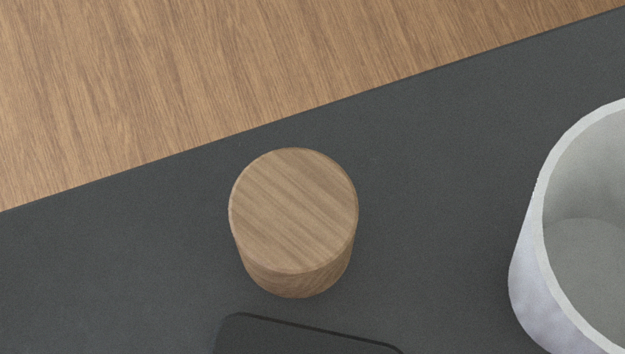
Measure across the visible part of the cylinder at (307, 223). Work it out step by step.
True span ≈ 4.1 cm
Opposite edges: (230, 223), (357, 223)
Apparent span = 357 - 230 = 127 px
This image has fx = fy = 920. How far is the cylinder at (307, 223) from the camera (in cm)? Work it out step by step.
Distance from the camera = focal length · true span / apparent span = 920 · 4.1 / 127 = 29.7 cm
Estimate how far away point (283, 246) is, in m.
0.291
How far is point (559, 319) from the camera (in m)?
0.259
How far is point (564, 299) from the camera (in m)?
0.247
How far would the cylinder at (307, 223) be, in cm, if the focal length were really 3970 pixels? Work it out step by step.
Distance from the camera = focal length · true span / apparent span = 3970 · 4.1 / 127 = 128.2 cm
